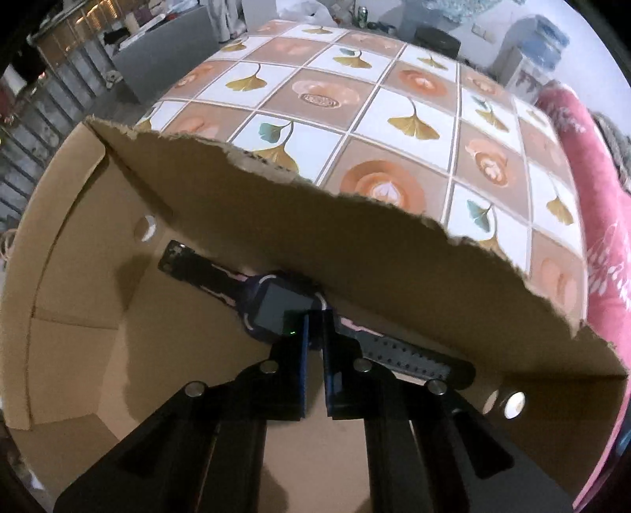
Comparing the spot at pixel 505,375 and the spot at pixel 311,104, the smaller distance from the camera belongs to the spot at pixel 505,375.
The watch at 282,311 sits 13.0 cm from the camera.
The distance from the camera to the spot at pixel 443,150 exceeds that to the spot at pixel 210,302 by 3.7 cm.
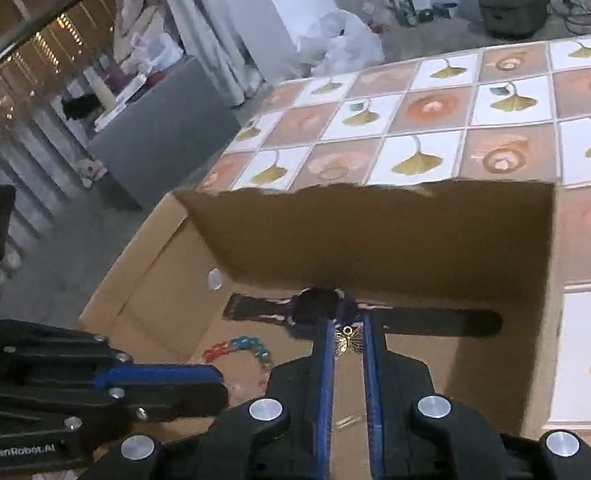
Comparing the spot at pixel 47,136 and the spot at pixel 296,272, the smaller distance from the camera belongs to the spot at pixel 296,272.
The spot at pixel 73,193 sits 236.7 cm from the camera.
The distance from the camera to the spot at pixel 183,258 exceeds that to the spot at pixel 442,234 by 12.3 cm.
